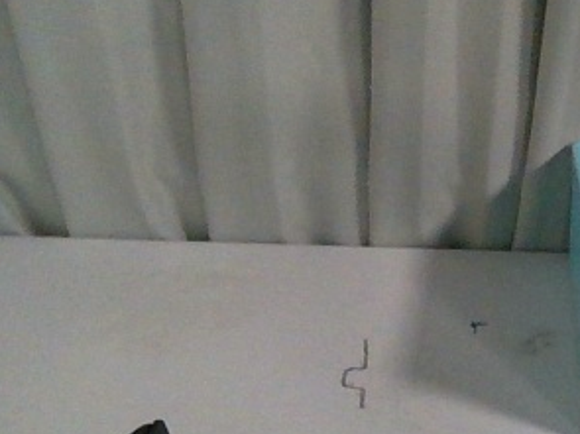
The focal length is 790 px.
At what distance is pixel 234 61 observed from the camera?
59.1cm

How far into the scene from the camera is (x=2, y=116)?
66.0 cm

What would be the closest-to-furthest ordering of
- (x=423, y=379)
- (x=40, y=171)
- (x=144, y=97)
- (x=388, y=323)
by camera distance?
(x=423, y=379) < (x=388, y=323) < (x=144, y=97) < (x=40, y=171)

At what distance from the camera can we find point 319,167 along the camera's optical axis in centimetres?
63.6

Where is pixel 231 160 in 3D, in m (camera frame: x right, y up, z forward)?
(-0.044, 0.044, 0.636)

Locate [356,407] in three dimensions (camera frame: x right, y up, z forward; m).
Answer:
(0.043, -0.122, 0.495)

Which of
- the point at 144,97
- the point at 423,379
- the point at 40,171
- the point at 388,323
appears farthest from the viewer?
the point at 40,171

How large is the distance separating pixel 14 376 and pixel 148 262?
0.154m

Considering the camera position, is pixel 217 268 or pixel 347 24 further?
pixel 217 268

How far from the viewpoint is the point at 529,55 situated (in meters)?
0.557

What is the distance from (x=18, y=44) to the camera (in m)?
0.607

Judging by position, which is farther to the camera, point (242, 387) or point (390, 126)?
point (390, 126)

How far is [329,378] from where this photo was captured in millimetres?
522

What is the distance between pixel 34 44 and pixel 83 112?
5.9cm

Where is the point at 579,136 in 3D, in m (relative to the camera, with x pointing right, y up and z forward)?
(0.219, 0.062, 0.576)

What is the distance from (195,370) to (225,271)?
12.1 centimetres

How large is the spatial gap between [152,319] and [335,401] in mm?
165

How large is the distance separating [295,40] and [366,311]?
204 millimetres

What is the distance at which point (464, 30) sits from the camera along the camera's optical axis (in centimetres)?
55.4

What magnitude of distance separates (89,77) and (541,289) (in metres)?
0.378

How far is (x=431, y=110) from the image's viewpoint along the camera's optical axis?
1.917 ft

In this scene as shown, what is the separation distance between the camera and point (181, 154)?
0.653m

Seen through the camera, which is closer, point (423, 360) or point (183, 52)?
point (423, 360)
